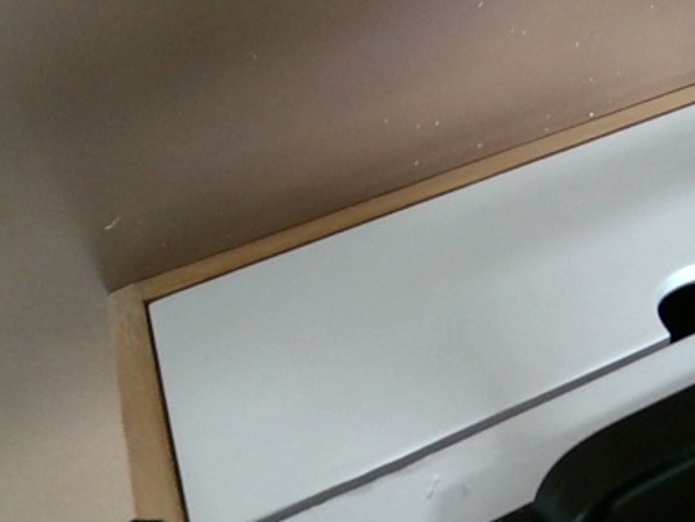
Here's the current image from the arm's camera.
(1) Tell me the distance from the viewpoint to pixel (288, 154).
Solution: Approximately 254 millimetres.
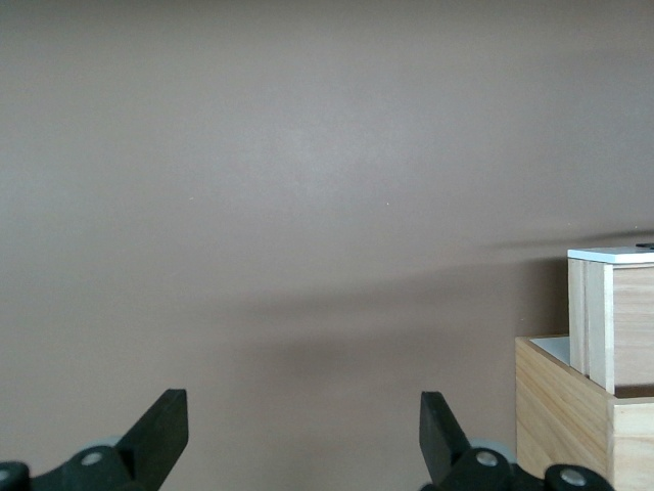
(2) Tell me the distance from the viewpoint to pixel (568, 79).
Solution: Approximately 532 millimetres.
